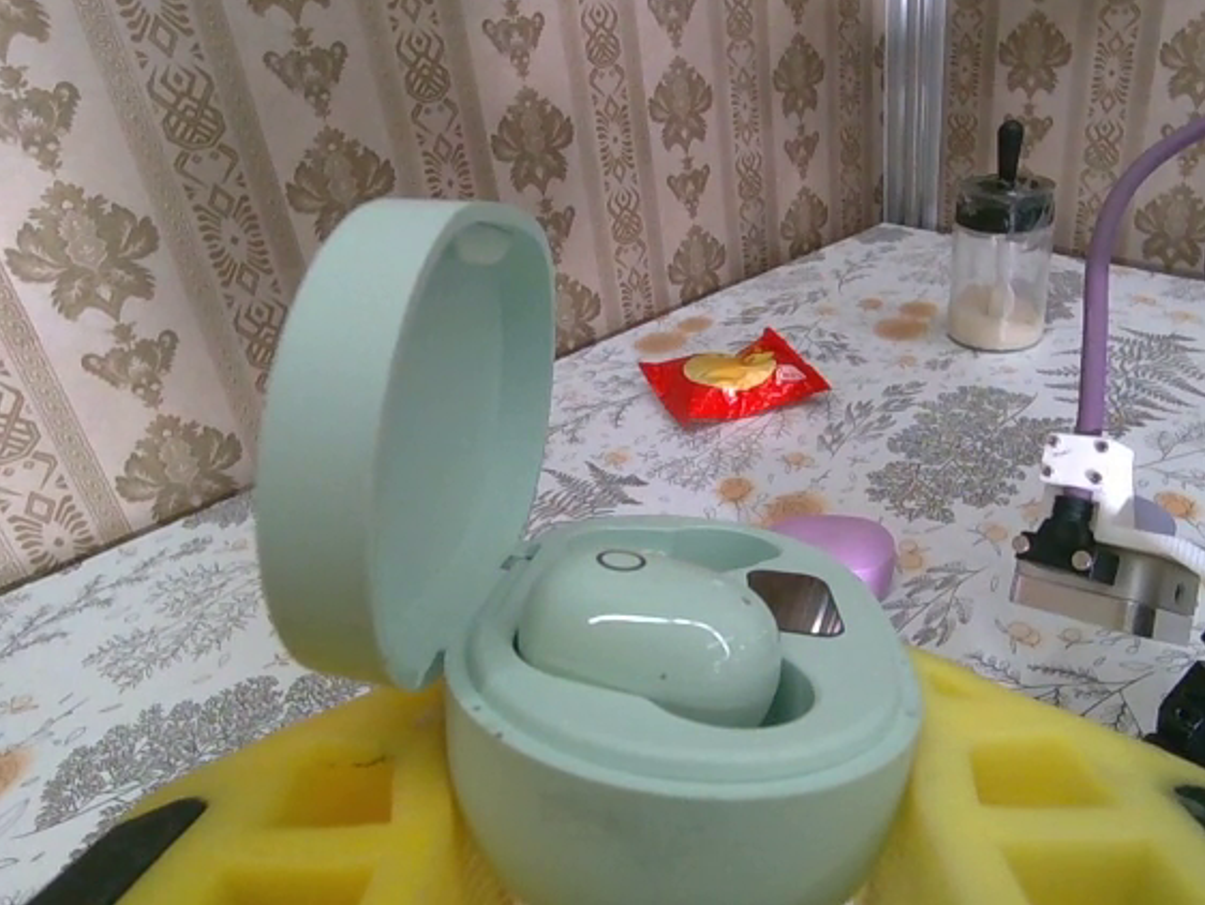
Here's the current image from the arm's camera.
[INFO] the jar real width (cm): 6
[INFO] the jar camera distance (cm): 54
[INFO] 3D dist the charging case located at [410, 472] to the jar located at [1004, 219] (cm): 53
[INFO] the jar len (cm): 11
